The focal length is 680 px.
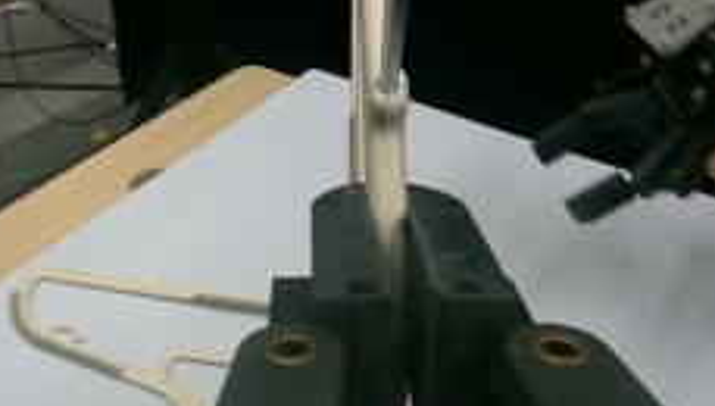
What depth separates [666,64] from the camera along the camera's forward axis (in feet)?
1.40

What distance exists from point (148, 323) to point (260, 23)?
3.662ft

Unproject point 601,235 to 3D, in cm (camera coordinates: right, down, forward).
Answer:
(20.3, 2.7, 57.6)

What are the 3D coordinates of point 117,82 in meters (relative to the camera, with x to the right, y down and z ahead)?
(-0.715, -0.357, 1.979)

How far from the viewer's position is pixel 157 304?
1.611ft

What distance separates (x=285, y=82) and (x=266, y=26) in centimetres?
74.2

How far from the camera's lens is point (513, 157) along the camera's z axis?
25.96 inches

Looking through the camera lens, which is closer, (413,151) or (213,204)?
(213,204)

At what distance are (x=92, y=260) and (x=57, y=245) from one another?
0.121ft

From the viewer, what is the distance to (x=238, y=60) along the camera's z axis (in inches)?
62.02

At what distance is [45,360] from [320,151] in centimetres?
31.0

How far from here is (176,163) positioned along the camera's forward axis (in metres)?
0.62

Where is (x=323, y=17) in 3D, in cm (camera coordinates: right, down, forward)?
(-7.2, -37.9, 137.8)

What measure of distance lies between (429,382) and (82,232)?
52.0 cm

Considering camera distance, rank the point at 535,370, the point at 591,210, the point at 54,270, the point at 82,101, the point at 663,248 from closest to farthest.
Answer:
the point at 535,370 < the point at 591,210 < the point at 54,270 < the point at 663,248 < the point at 82,101

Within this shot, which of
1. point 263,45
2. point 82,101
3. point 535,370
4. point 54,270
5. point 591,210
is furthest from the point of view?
point 82,101

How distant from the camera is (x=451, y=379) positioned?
0.08 m

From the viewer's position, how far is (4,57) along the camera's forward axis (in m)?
2.12

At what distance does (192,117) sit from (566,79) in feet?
2.21

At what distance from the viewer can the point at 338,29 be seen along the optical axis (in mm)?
1368

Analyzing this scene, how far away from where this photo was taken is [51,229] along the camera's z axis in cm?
57.4

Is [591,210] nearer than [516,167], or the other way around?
[591,210]

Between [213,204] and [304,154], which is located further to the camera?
[304,154]
